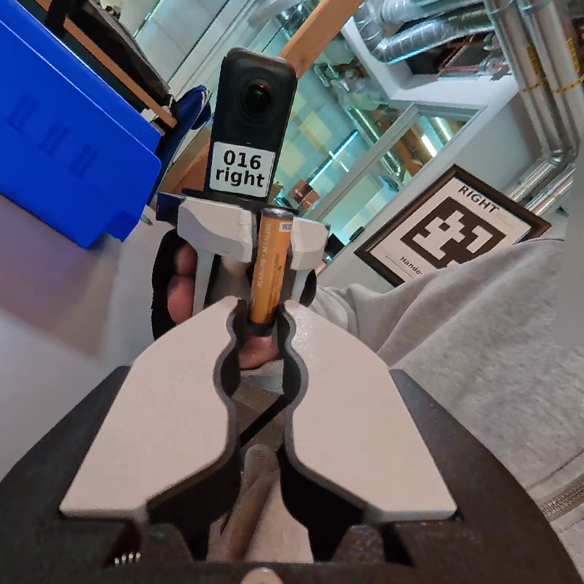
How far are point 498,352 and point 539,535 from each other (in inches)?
9.98

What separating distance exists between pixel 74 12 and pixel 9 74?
1.45 metres

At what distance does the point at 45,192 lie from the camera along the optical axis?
0.30m

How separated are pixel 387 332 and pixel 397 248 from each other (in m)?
0.51

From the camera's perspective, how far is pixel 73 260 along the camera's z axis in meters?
0.30

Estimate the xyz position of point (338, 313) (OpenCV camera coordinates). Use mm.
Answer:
(48, 25, 411)

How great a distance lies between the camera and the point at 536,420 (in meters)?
0.24

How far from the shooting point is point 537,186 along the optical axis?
9.966ft

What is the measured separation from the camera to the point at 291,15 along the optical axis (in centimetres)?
529.6

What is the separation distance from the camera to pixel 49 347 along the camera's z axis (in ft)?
0.68

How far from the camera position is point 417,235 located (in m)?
0.89

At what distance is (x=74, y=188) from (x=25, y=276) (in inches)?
3.76

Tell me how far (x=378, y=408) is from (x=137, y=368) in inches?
2.22

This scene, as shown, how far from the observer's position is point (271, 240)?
12.6cm

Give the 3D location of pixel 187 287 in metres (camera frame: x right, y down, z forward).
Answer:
(-0.057, -0.001, 0.211)

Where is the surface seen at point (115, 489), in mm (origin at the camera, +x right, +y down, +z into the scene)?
(-30, 34, 62)

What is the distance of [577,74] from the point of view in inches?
96.71
